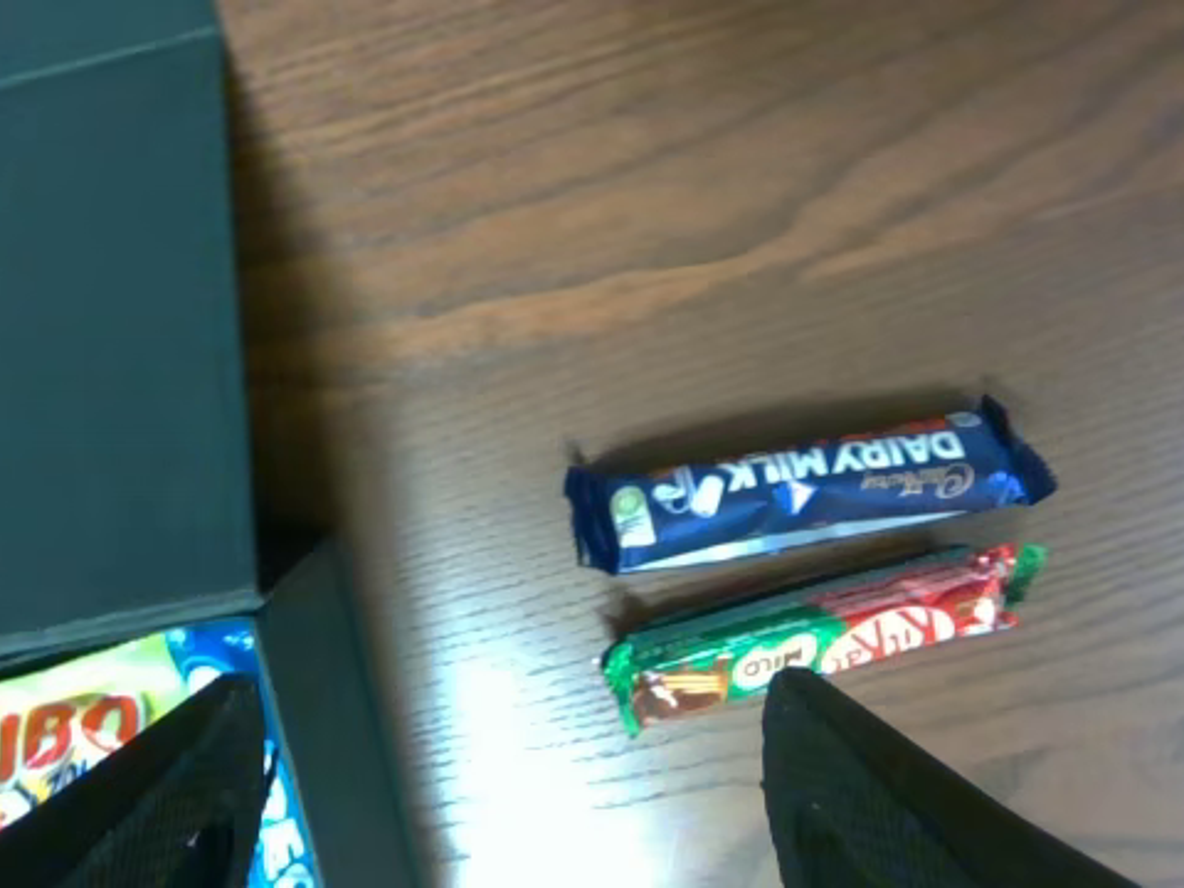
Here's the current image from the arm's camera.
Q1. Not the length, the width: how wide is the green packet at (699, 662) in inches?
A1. 1.1 inches.

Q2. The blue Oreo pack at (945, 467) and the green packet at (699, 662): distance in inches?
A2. 3.8 inches.

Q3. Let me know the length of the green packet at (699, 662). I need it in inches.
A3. 5.6 inches.

